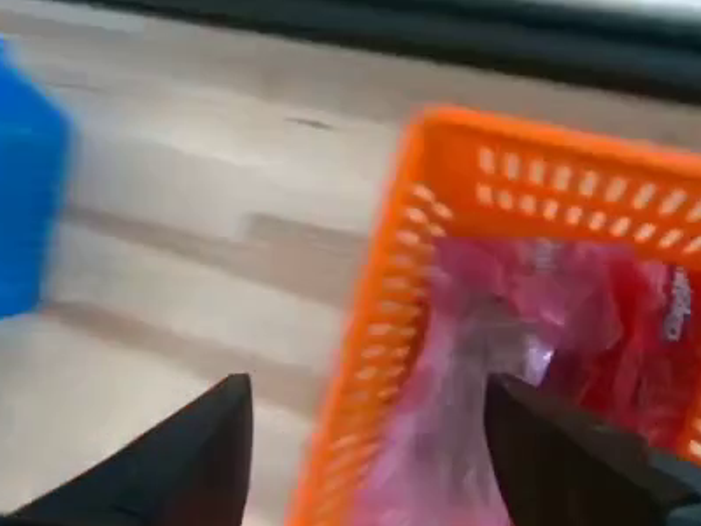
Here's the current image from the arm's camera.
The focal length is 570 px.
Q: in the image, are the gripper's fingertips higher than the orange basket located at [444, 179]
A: No.
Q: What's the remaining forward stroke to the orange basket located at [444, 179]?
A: 0.079 m.
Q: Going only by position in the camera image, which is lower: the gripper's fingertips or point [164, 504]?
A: Point [164, 504].
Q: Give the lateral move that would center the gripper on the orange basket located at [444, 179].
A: Right by 0.026 m.
